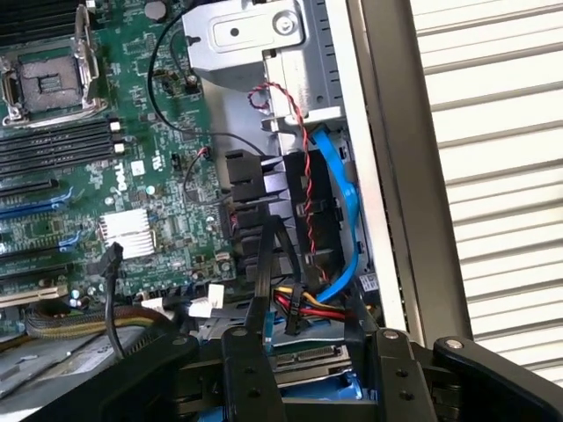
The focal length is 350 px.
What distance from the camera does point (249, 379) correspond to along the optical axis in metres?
0.082

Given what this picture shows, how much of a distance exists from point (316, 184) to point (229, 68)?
10.6cm

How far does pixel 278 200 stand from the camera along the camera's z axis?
0.254 m

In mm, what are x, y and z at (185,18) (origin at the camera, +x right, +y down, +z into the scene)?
(-70, -143, 249)

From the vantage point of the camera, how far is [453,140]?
0.355m

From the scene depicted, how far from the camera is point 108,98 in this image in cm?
33.3

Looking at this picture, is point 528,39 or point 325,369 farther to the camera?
point 528,39

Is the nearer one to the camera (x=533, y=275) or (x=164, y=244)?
(x=164, y=244)

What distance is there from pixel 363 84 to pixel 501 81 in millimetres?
261

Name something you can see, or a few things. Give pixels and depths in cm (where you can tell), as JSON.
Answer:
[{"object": "disk", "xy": [308, 356], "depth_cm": 19.9}, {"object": "flat blue cable", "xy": [352, 200]}]

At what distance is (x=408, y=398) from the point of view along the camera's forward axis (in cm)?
7.7

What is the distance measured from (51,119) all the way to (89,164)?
53 mm

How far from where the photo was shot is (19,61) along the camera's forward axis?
0.331m

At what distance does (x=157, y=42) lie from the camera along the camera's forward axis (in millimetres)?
305

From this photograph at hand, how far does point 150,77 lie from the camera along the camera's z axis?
315 mm

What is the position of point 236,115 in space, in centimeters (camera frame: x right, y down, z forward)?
(-4.5, -9.8, 34.3)

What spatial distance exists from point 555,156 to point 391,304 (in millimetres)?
304

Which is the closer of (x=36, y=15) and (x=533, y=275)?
(x=36, y=15)
